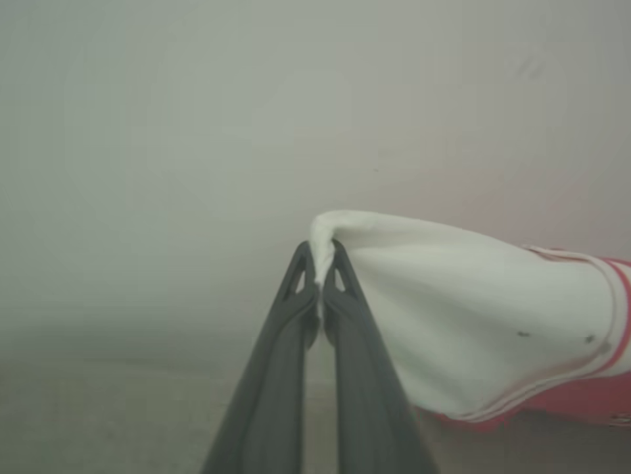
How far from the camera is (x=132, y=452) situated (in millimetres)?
200

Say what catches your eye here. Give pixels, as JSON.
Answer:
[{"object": "garment", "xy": [493, 309]}]

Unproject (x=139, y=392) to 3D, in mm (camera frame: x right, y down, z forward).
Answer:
(-127, 112, 240)

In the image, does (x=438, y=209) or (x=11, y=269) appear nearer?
(x=438, y=209)

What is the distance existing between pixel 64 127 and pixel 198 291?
0.209 metres

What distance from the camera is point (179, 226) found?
0.348 metres

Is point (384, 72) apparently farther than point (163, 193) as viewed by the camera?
No

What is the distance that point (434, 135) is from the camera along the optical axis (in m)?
0.288

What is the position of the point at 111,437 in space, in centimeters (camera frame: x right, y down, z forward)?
(-12.7, 12.5, 20.6)

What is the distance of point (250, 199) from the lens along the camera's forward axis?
12.91 inches

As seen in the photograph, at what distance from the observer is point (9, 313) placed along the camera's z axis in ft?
1.188

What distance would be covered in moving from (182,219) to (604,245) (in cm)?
45.3

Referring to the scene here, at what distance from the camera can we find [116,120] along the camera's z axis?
0.300m

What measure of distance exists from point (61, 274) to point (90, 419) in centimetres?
24.1

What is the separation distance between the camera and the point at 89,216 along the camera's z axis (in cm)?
35.0

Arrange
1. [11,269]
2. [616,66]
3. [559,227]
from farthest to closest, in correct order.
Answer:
[11,269] > [559,227] > [616,66]

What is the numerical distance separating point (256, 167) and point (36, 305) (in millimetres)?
303

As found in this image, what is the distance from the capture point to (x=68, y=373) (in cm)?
24.6
